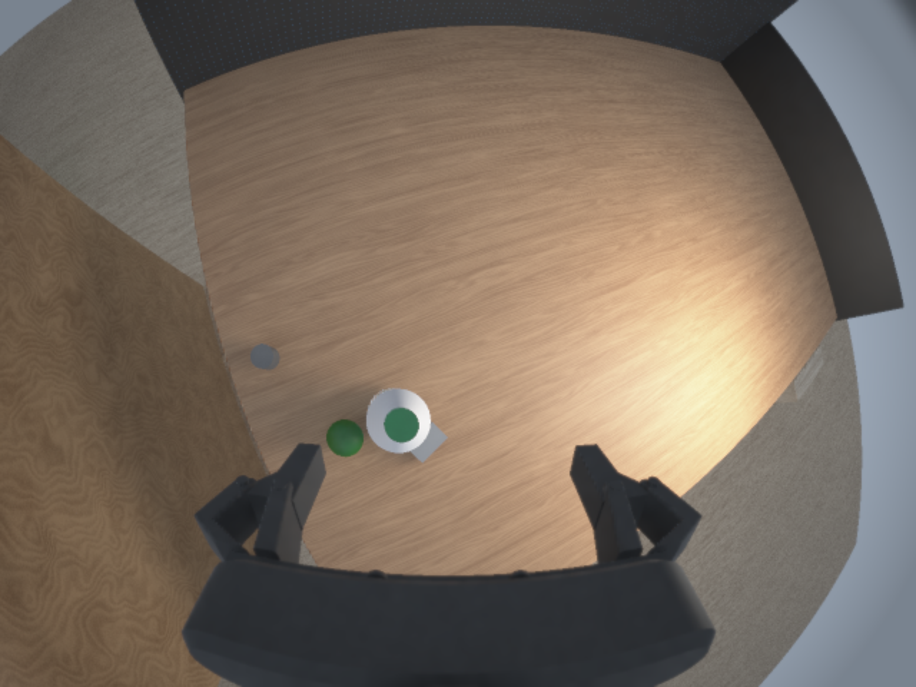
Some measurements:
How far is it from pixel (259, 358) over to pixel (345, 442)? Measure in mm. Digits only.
135

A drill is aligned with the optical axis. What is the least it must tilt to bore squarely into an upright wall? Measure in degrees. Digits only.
75

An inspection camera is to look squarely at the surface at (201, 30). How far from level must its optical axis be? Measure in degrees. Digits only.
0

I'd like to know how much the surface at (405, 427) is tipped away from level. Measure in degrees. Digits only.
0

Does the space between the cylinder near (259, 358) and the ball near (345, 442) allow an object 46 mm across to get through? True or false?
true

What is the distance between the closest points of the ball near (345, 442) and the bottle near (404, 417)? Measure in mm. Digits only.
10

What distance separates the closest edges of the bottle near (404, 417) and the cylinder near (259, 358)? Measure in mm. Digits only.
120

